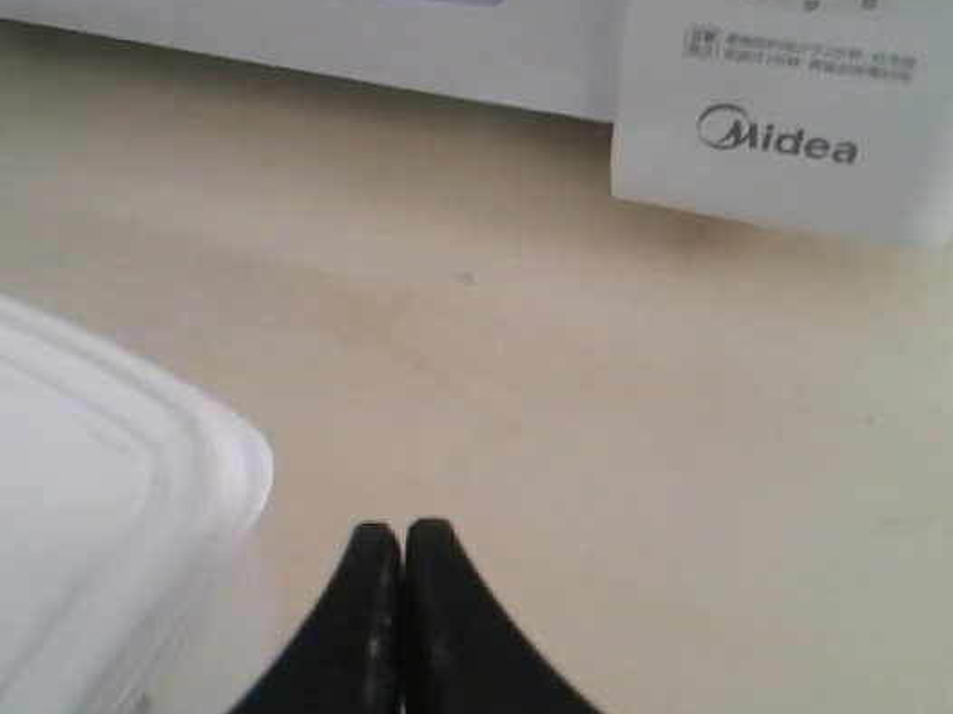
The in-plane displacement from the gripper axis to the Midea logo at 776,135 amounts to 89 mm right and 45 mm up.
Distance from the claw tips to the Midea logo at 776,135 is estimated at 149 mm.
